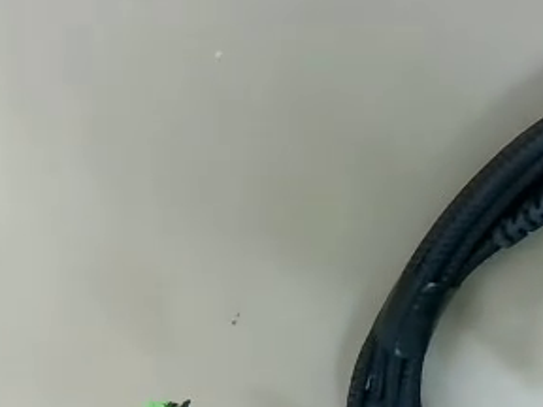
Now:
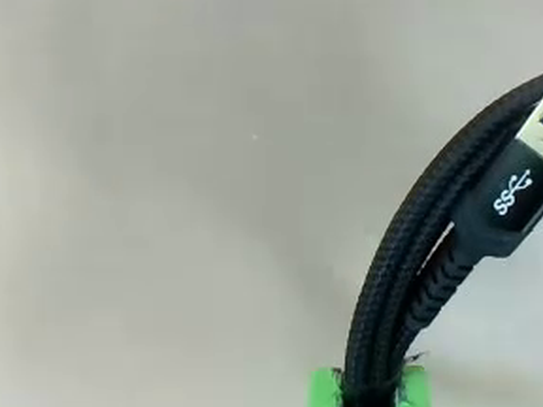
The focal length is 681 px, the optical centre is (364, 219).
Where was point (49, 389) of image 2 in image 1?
out of view
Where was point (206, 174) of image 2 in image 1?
[155, 107]
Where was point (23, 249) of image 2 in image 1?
out of view
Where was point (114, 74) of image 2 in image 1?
out of view
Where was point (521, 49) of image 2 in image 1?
out of view
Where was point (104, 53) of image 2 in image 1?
out of view
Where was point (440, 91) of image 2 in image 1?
out of view
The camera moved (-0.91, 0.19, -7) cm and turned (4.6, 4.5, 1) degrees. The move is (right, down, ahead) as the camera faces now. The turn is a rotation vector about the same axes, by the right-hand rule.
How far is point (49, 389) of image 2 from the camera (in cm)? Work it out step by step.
Match in image 1: out of view, so can't triangulate
Estimated depth ≈ 24.3 cm
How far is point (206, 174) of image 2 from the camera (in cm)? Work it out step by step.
Match in image 1: (155, 107)
Lens distortion: too large to triangulate
Estimated depth ≈ 22.1 cm
